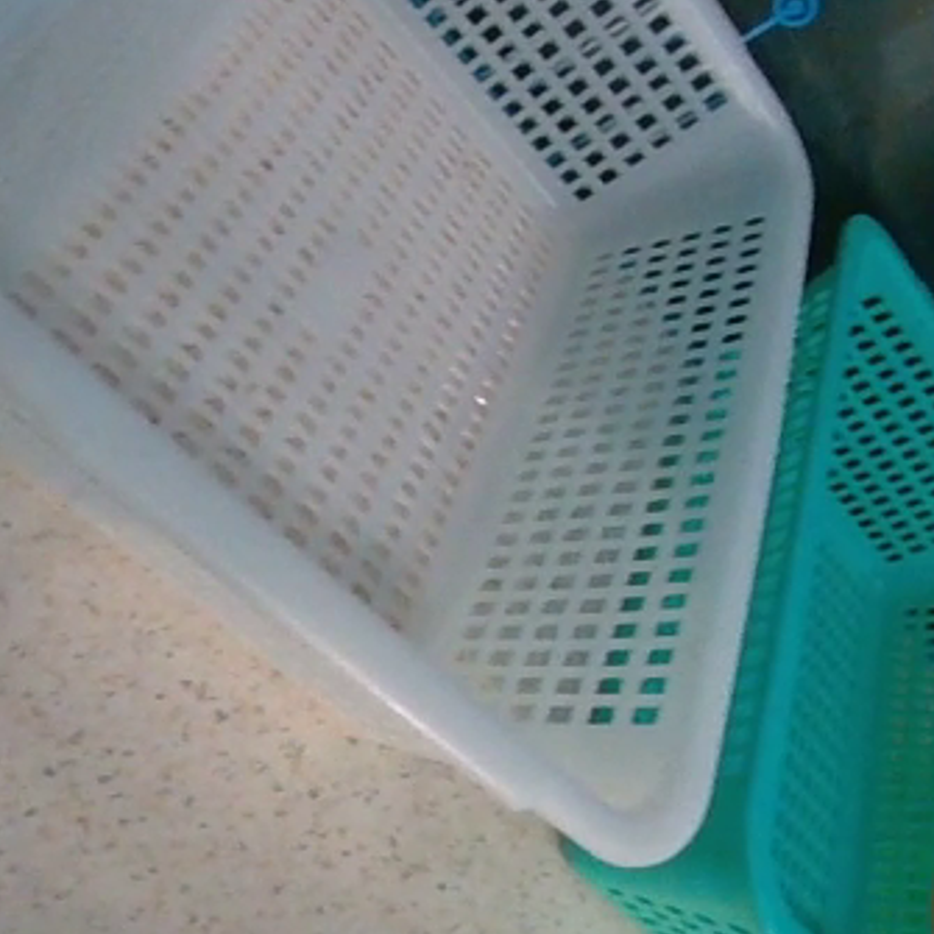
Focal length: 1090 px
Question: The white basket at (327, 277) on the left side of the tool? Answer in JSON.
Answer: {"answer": true}

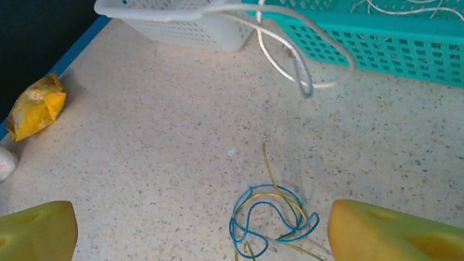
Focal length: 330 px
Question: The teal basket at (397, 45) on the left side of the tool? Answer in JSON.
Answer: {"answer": false}

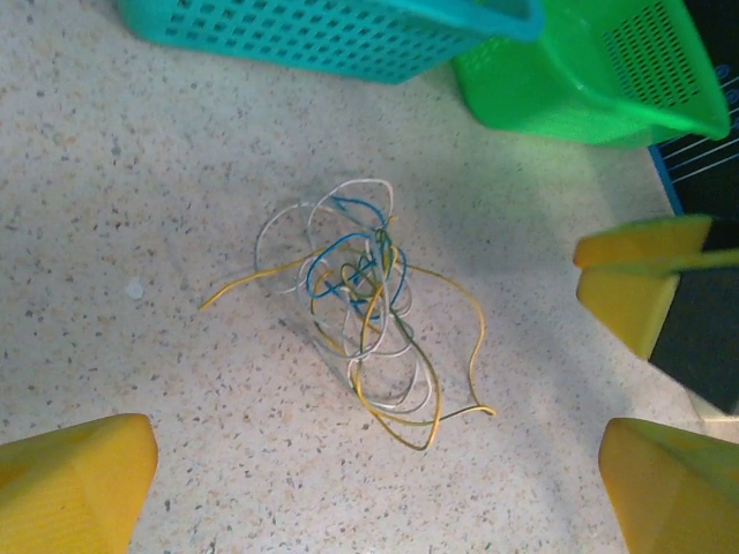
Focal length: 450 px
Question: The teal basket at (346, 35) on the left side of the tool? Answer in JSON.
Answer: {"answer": true}

